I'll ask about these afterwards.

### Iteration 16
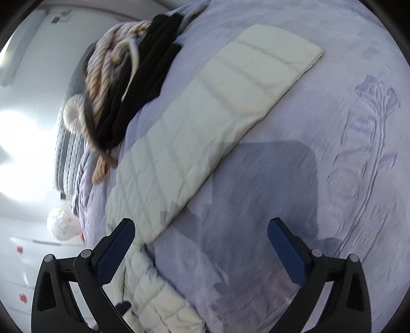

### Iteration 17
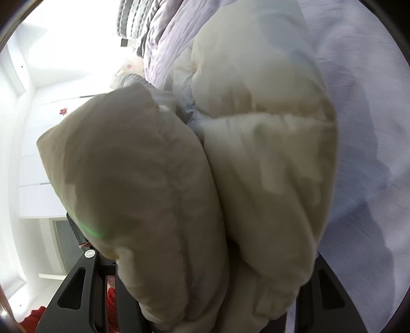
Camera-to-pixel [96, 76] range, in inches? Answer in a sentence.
Pixel [96, 76] sits about 59.9 inches away.

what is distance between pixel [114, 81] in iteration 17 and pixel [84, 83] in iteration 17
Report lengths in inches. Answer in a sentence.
I'd say 24.6 inches.

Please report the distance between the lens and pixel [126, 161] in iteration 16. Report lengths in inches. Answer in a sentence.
That's 10.4 inches.

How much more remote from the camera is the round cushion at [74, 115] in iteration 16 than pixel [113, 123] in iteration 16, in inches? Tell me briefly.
Something like 24.1 inches.

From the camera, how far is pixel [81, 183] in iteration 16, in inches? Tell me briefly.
Roughly 42.7 inches from the viewpoint.

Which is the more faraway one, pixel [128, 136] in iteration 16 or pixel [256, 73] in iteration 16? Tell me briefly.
Farther: pixel [128, 136] in iteration 16

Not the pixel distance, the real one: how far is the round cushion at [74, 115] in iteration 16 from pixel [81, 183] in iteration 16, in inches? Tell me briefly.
roughly 24.4 inches

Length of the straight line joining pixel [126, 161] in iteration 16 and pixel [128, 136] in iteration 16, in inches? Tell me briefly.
Approximately 5.0 inches.

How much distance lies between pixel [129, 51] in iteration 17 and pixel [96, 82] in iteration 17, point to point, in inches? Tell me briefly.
Approximately 24.7 inches.

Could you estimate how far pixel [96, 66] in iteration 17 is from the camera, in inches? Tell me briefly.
Around 54.0 inches.

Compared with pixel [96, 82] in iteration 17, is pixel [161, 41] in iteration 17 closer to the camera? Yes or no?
Yes

